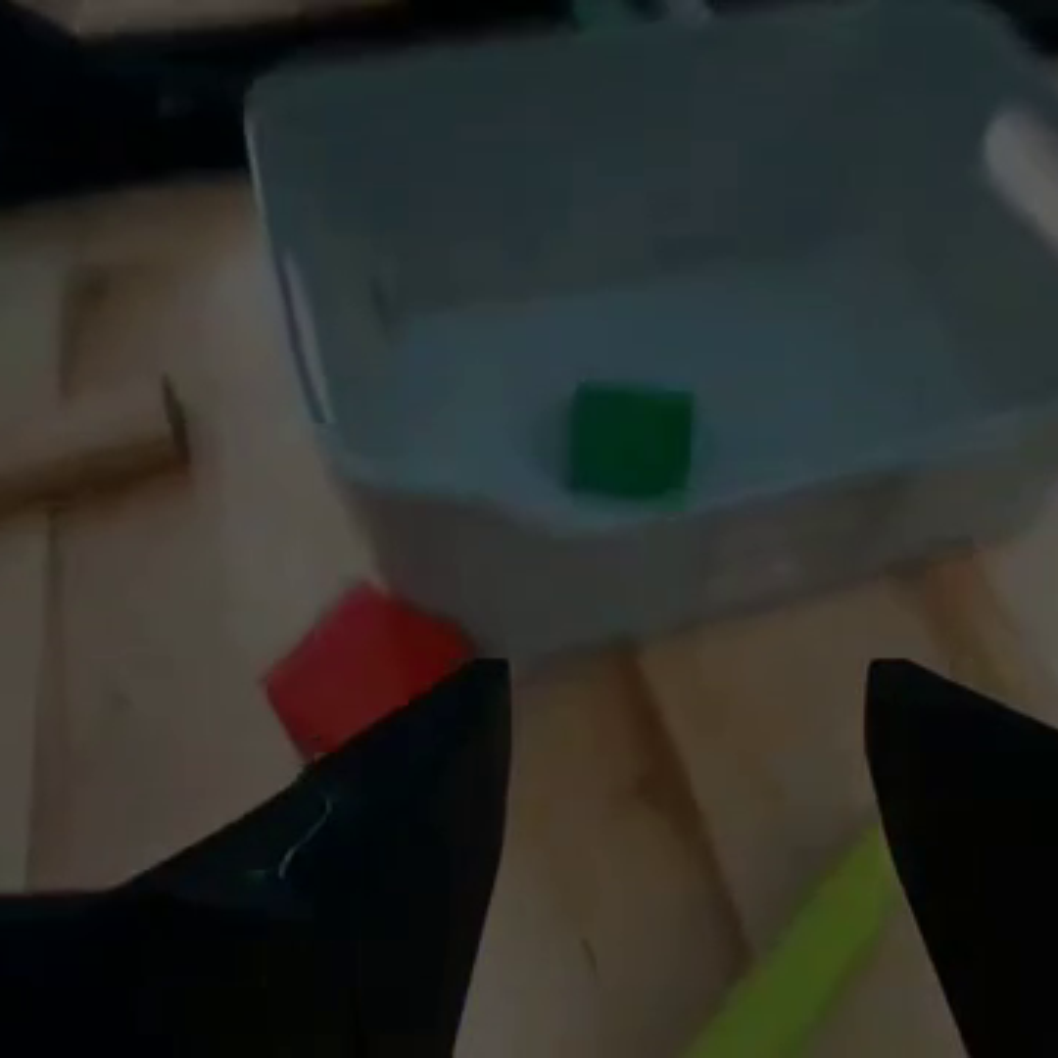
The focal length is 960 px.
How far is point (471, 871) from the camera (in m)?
0.09
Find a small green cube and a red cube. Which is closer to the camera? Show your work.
Small green cube: pixel (621, 436), depth ≈ 24.6 cm
Red cube: pixel (357, 662), depth ≈ 19.4 cm
Depths: 19.4 < 24.6
Closer: red cube
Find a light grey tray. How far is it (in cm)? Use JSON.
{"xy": [921, 530], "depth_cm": 22.8}
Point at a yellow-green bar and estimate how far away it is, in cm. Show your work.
Pixel: (806, 947)
Opposite edges: (778, 937), (844, 987)
Apparent size = √((844 - 778)² + (987 - 937)²) = 83 px
True size ≈ 1.4 cm
Depth = focal length · true size / apparent size = 960 · 1.4 / 83 = 16.2 cm
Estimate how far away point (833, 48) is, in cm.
26.4
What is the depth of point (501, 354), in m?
0.28
